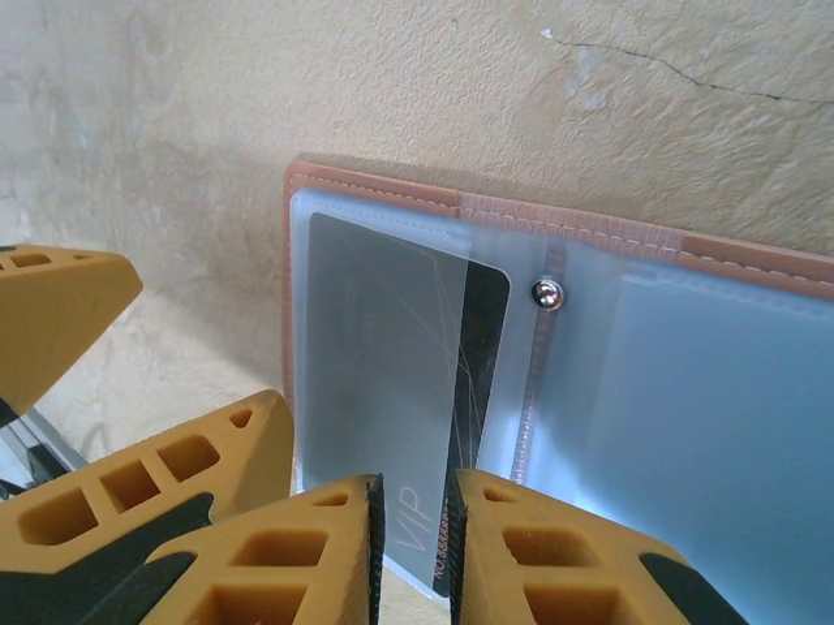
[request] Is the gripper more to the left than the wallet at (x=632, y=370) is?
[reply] Yes.
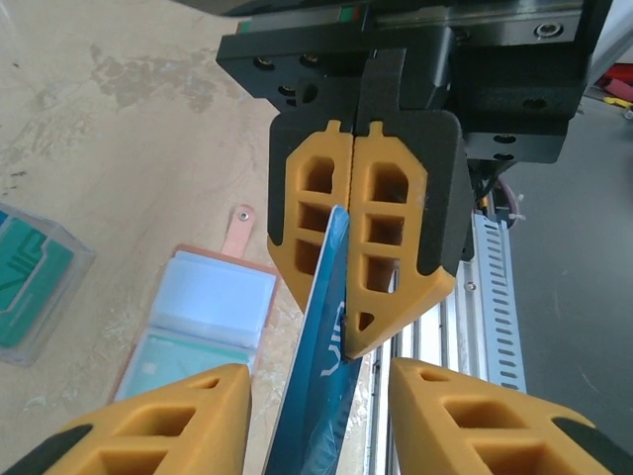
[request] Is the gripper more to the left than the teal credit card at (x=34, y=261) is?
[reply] No.
